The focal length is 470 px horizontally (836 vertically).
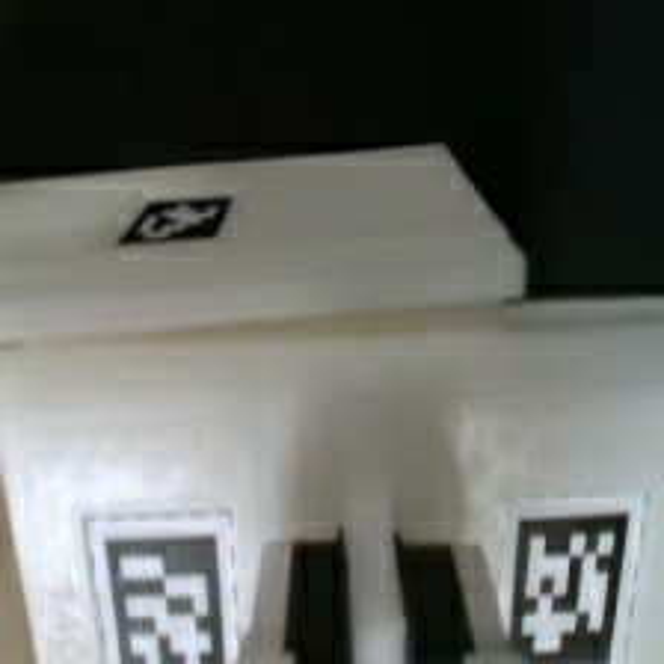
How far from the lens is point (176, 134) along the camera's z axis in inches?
4.93

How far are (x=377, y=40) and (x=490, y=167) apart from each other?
36 millimetres

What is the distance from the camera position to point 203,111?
4.87 inches

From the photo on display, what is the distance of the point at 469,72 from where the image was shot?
0.122m

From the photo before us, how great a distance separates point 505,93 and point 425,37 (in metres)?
0.023

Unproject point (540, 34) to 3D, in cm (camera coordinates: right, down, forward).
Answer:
(5.2, -4.2, 12.0)

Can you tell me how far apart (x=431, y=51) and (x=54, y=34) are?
9.6 centimetres

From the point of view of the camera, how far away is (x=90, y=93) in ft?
0.404

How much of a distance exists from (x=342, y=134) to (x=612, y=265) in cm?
7.9

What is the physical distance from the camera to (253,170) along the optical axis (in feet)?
0.400

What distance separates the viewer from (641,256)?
132 millimetres

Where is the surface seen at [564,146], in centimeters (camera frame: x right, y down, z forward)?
(6.1, -2.7, 12.6)

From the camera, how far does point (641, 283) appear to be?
0.133 metres

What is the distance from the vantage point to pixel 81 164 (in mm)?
127

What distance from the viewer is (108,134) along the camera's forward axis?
0.125 metres

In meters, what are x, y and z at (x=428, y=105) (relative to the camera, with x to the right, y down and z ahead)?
(0.024, -0.033, 0.123)

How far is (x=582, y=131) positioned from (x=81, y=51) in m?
0.131

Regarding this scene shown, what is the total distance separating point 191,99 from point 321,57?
0.035 metres
